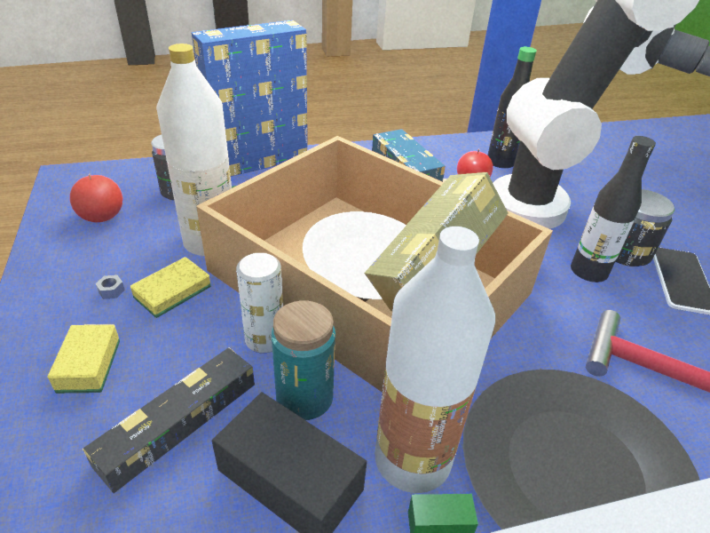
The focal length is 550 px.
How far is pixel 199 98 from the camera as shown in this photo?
73.2 cm

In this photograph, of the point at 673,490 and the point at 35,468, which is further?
the point at 35,468

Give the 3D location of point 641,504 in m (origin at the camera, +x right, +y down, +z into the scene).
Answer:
(0.102, 0.085, 0.197)

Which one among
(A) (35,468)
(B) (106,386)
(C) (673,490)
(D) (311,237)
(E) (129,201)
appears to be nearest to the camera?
(C) (673,490)

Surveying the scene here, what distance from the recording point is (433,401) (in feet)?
1.60

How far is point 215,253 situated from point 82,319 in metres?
0.20

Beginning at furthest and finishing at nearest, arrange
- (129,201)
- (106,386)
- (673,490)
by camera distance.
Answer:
(129,201), (106,386), (673,490)

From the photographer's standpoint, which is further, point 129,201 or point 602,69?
point 129,201

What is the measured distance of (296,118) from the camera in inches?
41.86

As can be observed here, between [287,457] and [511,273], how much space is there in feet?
1.15

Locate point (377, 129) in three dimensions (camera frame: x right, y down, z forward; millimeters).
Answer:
(113, -682, 2742)

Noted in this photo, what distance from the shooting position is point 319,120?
9.143 ft

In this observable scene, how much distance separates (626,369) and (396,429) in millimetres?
382

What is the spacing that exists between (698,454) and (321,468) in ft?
1.47

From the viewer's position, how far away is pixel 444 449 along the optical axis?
545mm

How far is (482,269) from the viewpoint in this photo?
0.87 meters

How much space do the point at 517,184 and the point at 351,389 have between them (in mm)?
501

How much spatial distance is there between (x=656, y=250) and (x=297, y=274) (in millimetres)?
600

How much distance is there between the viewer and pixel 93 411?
0.65 meters

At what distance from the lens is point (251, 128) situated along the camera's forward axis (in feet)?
3.37

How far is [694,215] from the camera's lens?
1037mm

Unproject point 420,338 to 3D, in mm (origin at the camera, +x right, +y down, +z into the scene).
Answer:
(53, 59, 448)

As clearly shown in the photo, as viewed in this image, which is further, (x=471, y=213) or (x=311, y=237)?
(x=311, y=237)
